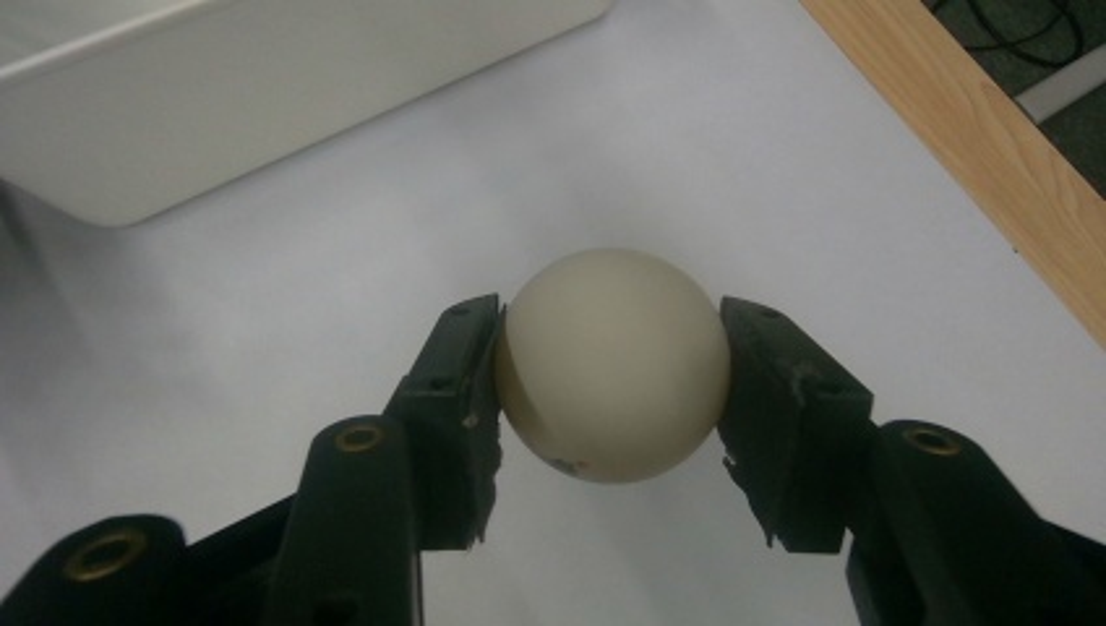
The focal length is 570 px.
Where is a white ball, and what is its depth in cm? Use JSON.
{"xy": [611, 350], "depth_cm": 8.8}
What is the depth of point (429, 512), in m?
0.079
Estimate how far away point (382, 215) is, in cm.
25.2
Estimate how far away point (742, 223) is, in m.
0.274
